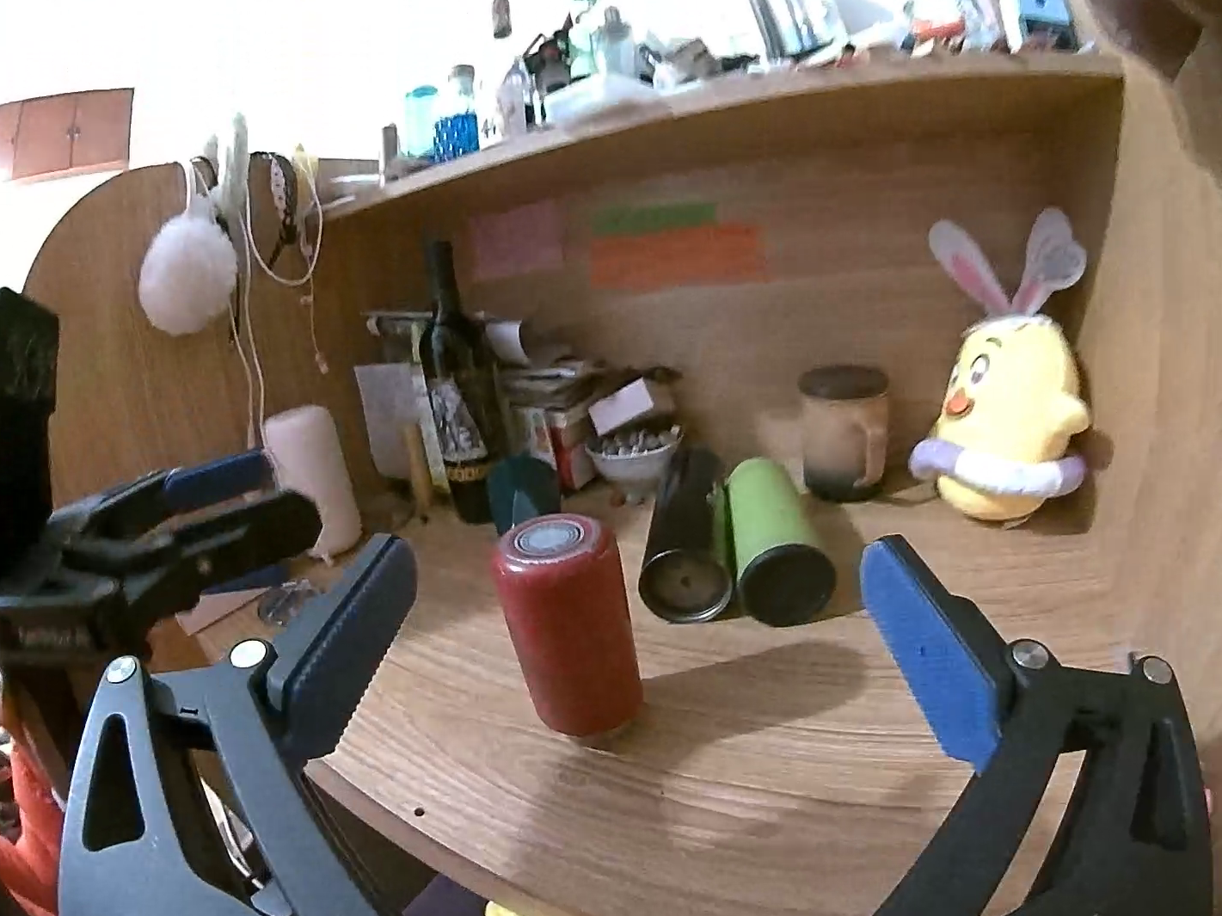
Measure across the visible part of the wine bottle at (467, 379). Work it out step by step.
Physical size ≈ 6.9 cm
Endpoints: (428, 388), (494, 374)
Size in pixels = √((494 − 428)² + (388 − 374)²) = 67 px
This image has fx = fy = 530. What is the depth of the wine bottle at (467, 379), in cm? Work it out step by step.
Distance from the camera = focal length × physical size ÷ size in pixels = 530 × 6.9 ÷ 67 = 54.6 cm
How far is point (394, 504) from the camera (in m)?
0.614
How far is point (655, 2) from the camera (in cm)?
50.9
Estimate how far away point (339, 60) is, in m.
0.682
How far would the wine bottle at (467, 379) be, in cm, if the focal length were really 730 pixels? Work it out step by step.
Distance from the camera = focal length × physical size ÷ size in pixels = 730 × 6.9 ÷ 67 = 75.2 cm
